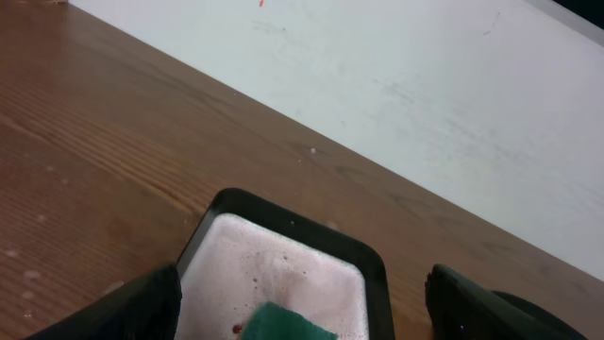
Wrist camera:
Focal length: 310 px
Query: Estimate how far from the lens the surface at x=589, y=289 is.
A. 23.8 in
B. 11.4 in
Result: A.
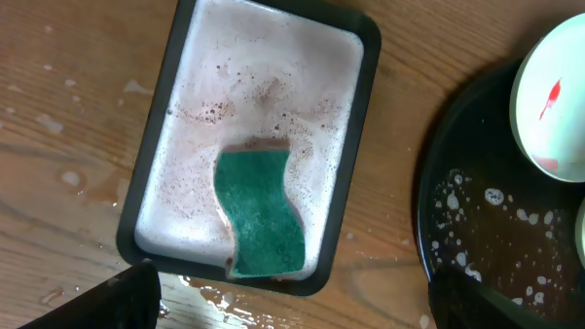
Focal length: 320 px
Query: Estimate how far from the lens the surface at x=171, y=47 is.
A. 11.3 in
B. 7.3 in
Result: A.
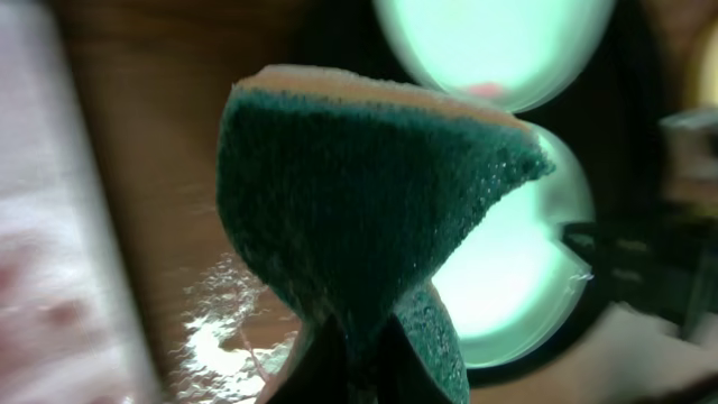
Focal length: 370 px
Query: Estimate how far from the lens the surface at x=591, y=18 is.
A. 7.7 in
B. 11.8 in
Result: B.
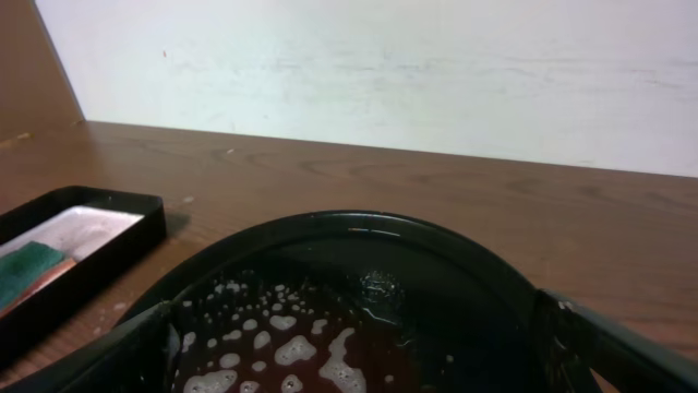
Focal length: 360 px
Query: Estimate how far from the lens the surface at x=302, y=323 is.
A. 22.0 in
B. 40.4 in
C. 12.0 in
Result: C.
